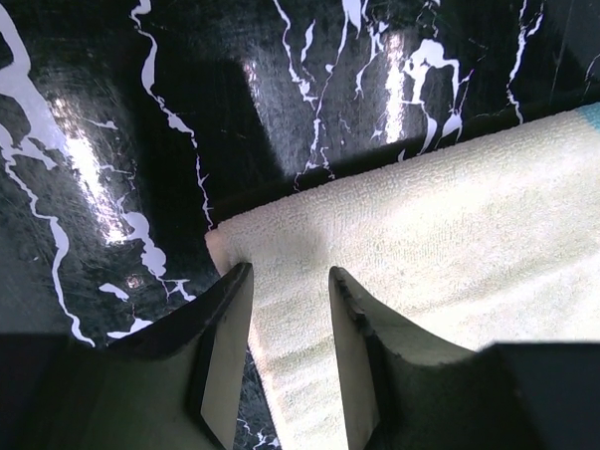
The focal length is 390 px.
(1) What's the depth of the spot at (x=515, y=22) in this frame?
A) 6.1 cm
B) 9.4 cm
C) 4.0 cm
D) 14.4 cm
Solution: D)
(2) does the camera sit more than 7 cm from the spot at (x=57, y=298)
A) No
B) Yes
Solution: B)
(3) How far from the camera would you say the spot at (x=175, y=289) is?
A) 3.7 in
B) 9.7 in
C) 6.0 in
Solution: C)
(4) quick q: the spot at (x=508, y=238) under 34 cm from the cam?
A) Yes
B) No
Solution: A)
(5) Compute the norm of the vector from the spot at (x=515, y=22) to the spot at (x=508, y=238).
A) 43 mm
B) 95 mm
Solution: B)
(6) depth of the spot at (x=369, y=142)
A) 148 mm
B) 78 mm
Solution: A)
